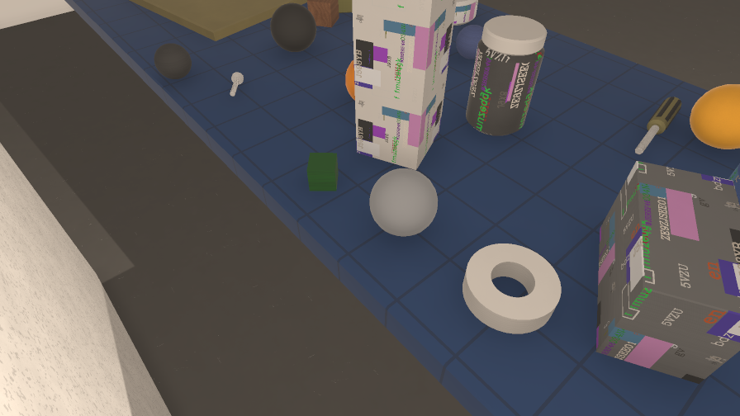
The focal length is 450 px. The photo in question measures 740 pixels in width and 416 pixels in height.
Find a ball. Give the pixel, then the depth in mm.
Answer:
(173, 61), 543 mm

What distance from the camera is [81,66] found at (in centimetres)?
232.8

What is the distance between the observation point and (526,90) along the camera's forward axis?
447 mm

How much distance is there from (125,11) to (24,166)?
4.704 feet

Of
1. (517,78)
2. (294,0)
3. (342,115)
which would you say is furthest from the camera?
(294,0)

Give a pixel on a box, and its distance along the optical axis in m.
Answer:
(671,272), 0.266 m

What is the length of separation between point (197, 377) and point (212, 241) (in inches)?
18.47

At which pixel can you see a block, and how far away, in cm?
[324,11], 66.4 cm

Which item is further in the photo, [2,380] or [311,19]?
[311,19]

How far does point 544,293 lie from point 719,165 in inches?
10.99

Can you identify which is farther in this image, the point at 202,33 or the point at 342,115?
the point at 202,33

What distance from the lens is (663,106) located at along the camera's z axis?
19.48 inches

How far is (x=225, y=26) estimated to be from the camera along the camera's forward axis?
65.2 centimetres

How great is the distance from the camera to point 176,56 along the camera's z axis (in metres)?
0.544

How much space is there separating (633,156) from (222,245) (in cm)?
128.6

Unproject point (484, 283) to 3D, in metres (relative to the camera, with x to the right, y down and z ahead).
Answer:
(0.084, 0.055, 0.331)

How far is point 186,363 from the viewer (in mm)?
1203

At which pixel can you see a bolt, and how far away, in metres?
(236,81), 0.551 metres

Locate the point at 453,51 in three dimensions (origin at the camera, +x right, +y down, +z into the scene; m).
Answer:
(0.115, -0.216, 0.624)

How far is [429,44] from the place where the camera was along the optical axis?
357mm

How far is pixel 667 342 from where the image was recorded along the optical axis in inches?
11.06
